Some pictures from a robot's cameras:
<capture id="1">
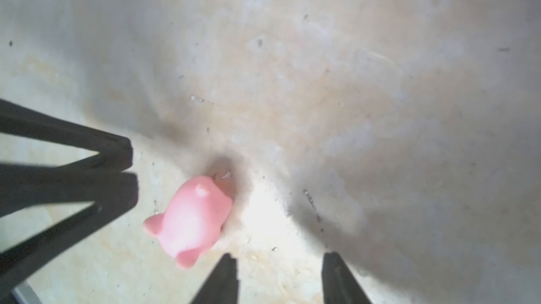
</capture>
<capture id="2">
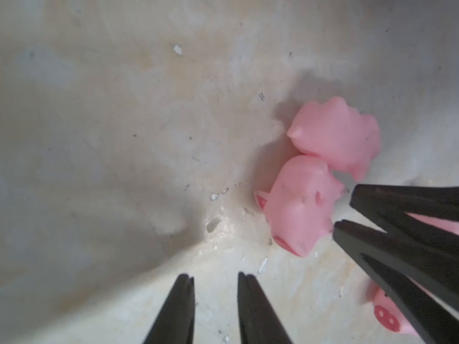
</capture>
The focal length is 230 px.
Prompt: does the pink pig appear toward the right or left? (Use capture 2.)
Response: Right

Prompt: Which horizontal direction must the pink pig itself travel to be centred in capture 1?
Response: Right

